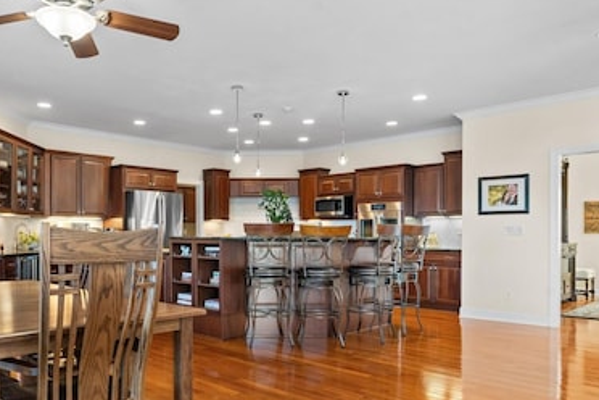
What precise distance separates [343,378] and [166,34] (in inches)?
106

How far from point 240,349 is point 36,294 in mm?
2330

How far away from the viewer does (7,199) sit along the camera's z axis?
5070 mm

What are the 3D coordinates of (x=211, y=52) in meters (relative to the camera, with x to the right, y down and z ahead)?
(-0.79, -1.28, 4.16)

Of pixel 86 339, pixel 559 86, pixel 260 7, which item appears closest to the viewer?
pixel 86 339

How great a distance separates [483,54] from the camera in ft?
14.9

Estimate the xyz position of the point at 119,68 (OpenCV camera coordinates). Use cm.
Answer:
(-174, -126, 444)

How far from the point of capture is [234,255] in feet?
15.7

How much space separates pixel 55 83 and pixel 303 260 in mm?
3161

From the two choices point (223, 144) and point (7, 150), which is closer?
point (7, 150)

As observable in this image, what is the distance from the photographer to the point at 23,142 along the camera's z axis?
5.47 metres

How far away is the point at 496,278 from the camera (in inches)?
249

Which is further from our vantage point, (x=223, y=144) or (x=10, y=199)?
(x=223, y=144)

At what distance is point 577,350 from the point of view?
475 cm

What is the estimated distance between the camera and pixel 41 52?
12.9 feet

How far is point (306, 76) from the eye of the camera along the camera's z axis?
496cm

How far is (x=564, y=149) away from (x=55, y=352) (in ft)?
19.5

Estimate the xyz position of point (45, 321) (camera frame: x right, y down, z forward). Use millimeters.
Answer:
(-832, 398, 1433)

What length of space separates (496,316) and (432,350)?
6.94ft

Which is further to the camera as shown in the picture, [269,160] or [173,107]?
[269,160]

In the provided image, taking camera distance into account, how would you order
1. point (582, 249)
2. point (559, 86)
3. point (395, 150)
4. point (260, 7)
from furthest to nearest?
1. point (582, 249)
2. point (395, 150)
3. point (559, 86)
4. point (260, 7)

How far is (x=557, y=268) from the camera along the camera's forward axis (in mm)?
5945

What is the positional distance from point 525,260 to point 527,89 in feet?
6.52
